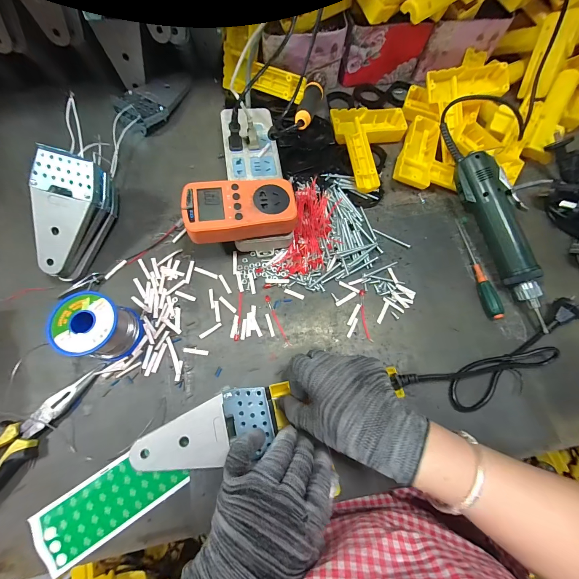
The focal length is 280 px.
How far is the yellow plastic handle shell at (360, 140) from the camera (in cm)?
43.1
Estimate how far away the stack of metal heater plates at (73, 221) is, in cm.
33.5
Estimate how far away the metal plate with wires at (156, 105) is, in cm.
44.6
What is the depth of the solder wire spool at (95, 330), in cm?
31.0
